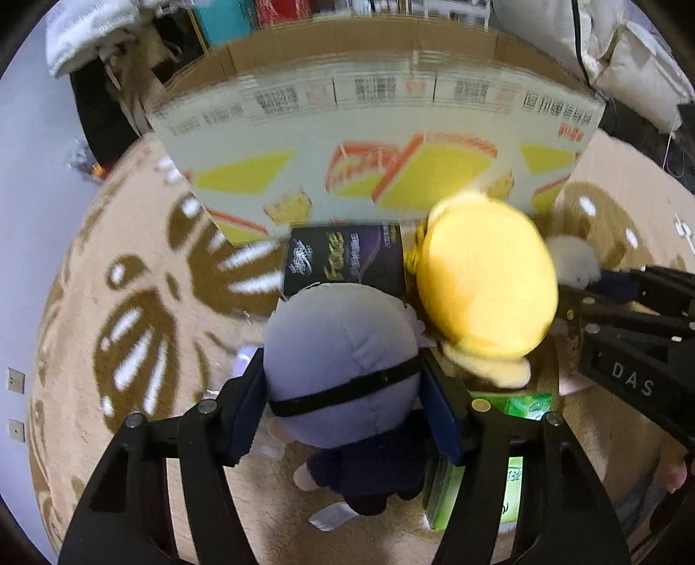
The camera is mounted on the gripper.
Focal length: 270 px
Operator: Please tell me the depth of the open cardboard box at (373, 148) as seen from the camera. Measure in millimeters. A rough figure will do. Return JSON.
Robot: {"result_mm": 112}
Operator: At what distance from the camera does the dark purple packet at (343, 261) appear, in millimeters? A rough figure will do. Return JSON.
Robot: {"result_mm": 138}
Operator: How far off is the yellow plush at (486, 283) from whoever took this picture, in millimeters? A rough figure will do. Return JSON.
Robot: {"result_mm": 112}
Operator: is pixel (134, 378) further away than 300 mm from cam
Return JSON.
Robot: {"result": false}
Operator: What depth would a depth sensor at the camera report for pixel (550, 224), in millimeters? A rough figure will do. Return JSON.
Robot: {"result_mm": 161}
